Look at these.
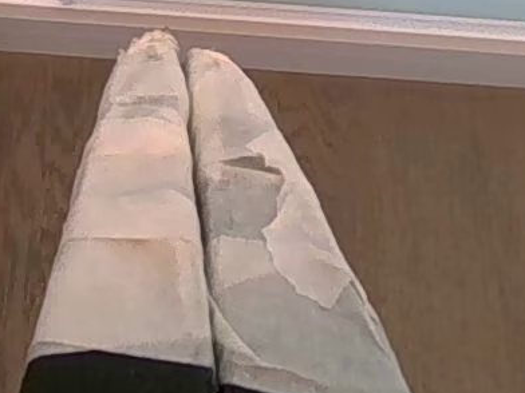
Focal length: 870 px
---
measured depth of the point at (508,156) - 81.4 centimeters.
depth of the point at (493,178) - 80.3 centimeters.
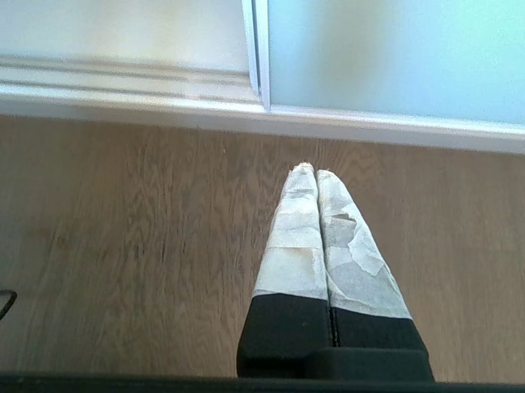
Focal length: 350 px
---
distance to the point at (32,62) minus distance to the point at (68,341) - 10.9 centimeters.
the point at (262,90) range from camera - 63.5 centimeters.
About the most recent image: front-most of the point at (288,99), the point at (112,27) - The point at (288,99).
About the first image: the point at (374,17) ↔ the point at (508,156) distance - 17.9 centimeters.
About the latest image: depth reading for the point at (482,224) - 67.4 centimeters.
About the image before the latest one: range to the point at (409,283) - 75.4 centimeters.
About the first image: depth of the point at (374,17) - 74.5 centimeters.
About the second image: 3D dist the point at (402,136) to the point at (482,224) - 23.6 centimeters.
